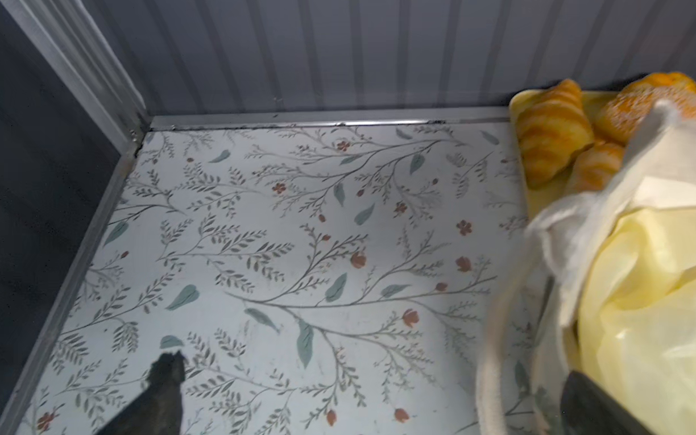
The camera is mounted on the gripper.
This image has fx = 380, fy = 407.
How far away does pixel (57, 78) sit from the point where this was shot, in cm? 44.1 cm.
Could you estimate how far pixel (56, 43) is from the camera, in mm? 422 mm.
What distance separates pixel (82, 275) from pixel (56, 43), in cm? 23.8 cm.
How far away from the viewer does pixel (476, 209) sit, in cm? 41.3 cm.
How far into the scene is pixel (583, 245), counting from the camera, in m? 0.134 m.
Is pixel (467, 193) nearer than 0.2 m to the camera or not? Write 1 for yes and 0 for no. 0
